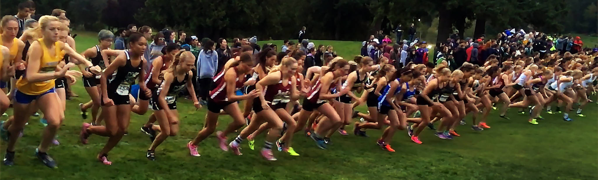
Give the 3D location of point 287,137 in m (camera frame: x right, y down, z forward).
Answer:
(-0.18, 0.71, 8.30)

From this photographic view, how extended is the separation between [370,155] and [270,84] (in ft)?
7.99

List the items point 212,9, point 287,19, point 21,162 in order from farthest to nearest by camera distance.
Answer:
point 287,19 > point 212,9 > point 21,162

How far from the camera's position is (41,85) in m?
5.86

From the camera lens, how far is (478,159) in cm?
916

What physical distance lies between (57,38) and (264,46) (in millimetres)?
6339

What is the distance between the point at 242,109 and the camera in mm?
13352

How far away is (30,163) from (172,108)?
1.81 metres

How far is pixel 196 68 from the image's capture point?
13.1 metres

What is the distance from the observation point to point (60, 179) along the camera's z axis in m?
6.10

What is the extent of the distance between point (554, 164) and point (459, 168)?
6.32 ft

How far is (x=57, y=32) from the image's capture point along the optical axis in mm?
5773

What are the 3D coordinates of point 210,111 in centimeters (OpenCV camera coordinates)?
(-119, 29, 740)

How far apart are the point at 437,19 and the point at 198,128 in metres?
57.7

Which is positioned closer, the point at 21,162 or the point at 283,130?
the point at 21,162

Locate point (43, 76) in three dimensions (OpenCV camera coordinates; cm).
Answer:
(-258, -14, 554)

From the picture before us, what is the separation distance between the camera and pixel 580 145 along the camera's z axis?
36.7ft

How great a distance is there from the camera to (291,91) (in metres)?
7.81

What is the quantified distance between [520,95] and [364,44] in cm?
914

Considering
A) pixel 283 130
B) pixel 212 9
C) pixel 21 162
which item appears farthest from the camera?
pixel 212 9

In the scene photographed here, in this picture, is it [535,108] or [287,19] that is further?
[287,19]

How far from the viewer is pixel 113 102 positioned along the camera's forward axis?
652cm
